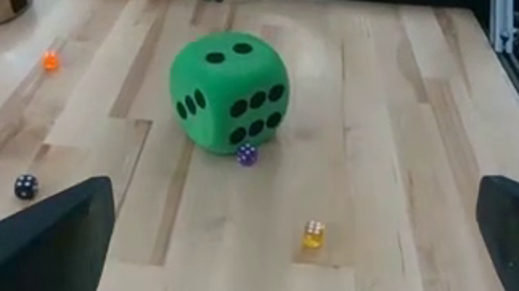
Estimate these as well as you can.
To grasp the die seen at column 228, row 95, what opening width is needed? Something like 9.8 cm.
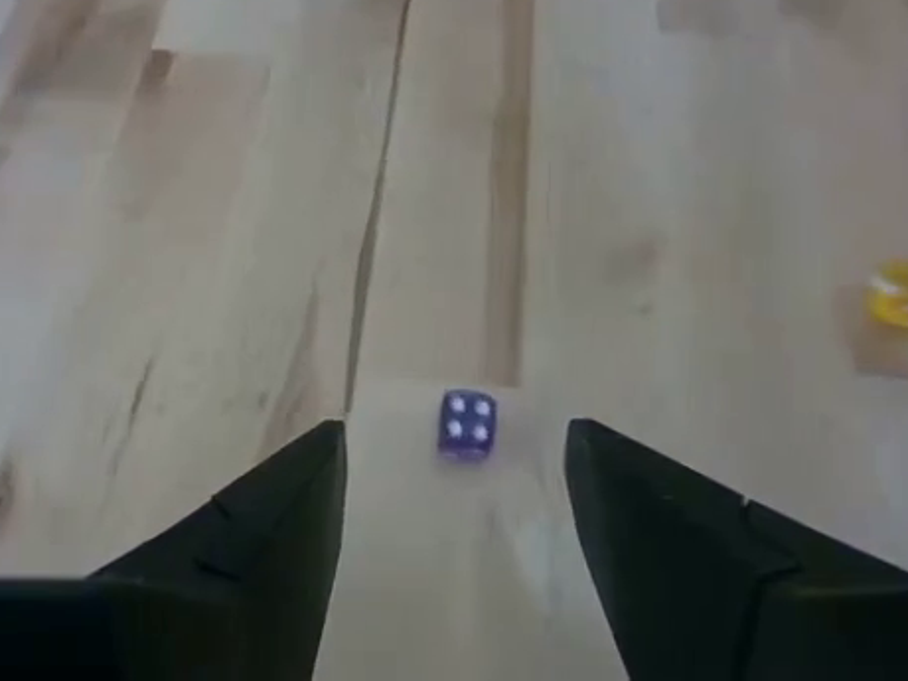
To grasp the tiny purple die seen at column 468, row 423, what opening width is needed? Something like 1.4 cm.
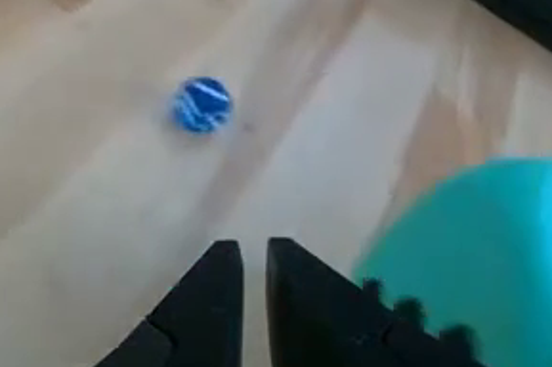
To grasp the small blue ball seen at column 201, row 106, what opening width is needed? Something like 2.1 cm.
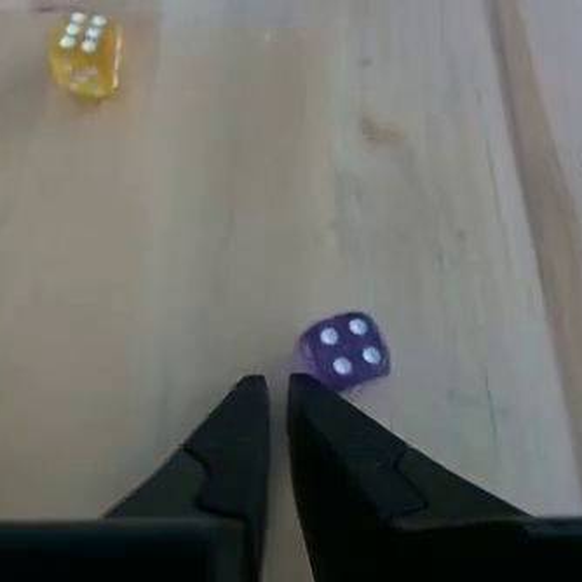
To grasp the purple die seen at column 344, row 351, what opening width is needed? Something like 1.5 cm.
